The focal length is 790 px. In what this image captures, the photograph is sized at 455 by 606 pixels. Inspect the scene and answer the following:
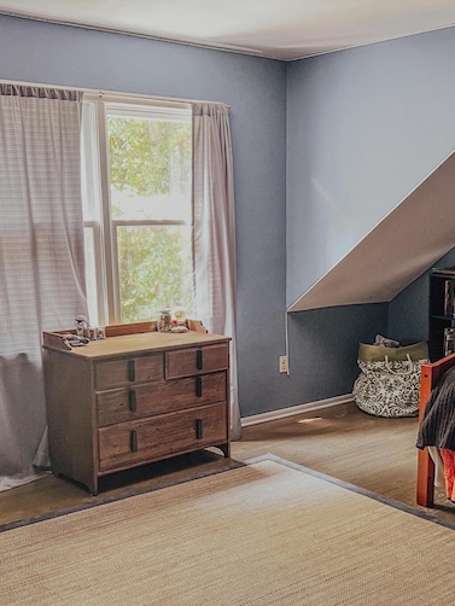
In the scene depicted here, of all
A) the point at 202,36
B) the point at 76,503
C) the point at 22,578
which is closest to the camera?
the point at 22,578

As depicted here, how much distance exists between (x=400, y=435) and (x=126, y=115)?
2.44 m

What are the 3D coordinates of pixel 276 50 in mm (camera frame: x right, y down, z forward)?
(288, -1447, 4703)

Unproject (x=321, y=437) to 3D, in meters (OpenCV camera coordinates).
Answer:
(0.57, 0.82, 4.74)

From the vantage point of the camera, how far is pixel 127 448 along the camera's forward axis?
154 inches

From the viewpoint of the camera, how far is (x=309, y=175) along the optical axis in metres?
4.93

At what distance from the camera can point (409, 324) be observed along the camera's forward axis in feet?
18.6

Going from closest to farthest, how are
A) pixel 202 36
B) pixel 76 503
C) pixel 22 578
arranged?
pixel 22 578 < pixel 76 503 < pixel 202 36

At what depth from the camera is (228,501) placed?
3666 mm

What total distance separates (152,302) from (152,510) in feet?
4.64

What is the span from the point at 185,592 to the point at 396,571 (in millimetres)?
798

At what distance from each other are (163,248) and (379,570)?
2.36 meters

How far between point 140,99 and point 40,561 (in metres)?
2.50

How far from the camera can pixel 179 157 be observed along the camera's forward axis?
464 cm

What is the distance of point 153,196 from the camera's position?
4555 millimetres

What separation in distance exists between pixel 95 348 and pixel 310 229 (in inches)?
65.6

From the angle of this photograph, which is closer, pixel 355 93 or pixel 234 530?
pixel 234 530

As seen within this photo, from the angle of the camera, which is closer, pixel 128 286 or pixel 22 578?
pixel 22 578

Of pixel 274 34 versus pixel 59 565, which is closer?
pixel 59 565

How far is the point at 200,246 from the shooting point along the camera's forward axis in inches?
184

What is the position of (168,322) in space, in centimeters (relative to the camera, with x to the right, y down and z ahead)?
(-33, 12, 449)

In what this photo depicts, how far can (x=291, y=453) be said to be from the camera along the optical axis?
4.43m

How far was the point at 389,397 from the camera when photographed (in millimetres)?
5163
